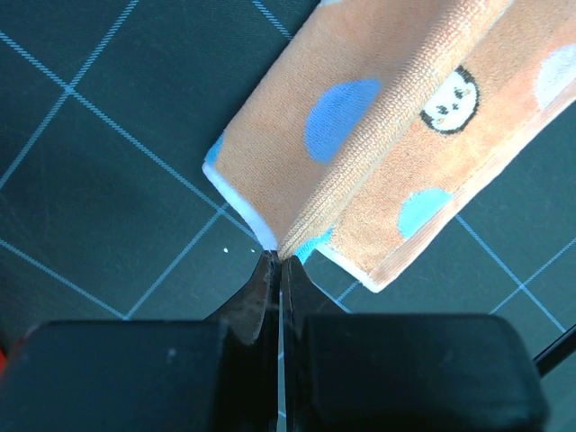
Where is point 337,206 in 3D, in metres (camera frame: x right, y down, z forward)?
(0.019, -0.004, 0.139)

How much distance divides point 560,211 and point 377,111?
0.686ft

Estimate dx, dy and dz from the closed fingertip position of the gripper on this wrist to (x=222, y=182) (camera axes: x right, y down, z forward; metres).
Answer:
(-0.033, -0.038, 0.044)

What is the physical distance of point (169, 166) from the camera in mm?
214

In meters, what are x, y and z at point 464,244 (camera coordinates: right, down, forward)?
(0.129, 0.019, 0.257)

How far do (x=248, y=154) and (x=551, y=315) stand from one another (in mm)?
285

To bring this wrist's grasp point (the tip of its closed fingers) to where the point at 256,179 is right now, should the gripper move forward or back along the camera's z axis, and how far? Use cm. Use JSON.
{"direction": "forward", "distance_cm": 3.0}

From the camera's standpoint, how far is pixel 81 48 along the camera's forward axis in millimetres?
189

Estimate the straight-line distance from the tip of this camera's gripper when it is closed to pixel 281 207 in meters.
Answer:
0.028

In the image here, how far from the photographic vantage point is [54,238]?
0.724 feet

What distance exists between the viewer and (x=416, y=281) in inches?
10.34

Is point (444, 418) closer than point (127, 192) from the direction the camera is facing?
Yes

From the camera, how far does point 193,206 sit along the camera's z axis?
0.224 meters

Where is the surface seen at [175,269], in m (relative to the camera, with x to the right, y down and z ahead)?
(-0.076, 0.035, 0.237)

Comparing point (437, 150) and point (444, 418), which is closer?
point (444, 418)

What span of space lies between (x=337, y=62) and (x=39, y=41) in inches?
6.21

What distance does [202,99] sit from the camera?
204mm

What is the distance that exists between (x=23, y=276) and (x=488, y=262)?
1.065 feet

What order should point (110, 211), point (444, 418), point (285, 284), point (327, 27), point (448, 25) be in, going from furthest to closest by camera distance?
point (110, 211) → point (327, 27) → point (448, 25) → point (285, 284) → point (444, 418)

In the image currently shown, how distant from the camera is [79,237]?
22.2cm

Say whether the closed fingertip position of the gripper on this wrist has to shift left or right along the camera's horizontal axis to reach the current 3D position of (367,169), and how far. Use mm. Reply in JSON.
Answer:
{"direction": "right", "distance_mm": 34}

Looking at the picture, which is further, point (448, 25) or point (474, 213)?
point (474, 213)

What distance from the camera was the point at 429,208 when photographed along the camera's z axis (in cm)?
23.4

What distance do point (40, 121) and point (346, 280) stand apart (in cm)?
21.6

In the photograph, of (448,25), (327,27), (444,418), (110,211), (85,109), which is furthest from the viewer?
(110,211)

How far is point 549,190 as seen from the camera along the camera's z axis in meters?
0.251

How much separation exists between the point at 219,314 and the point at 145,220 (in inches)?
6.20
